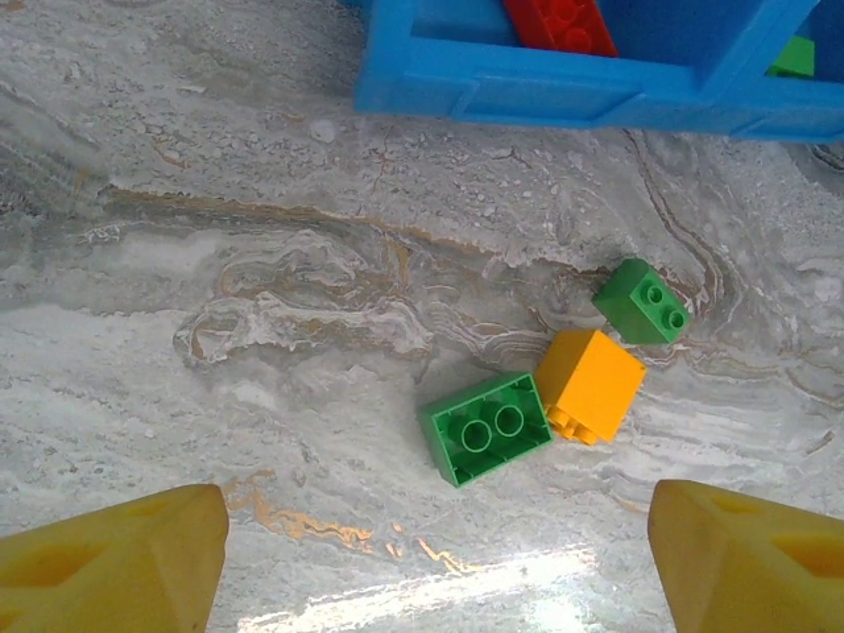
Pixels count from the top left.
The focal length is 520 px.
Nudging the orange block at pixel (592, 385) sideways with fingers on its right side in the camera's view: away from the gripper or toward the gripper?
Toward the gripper

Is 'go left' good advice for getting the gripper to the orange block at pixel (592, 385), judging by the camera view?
No

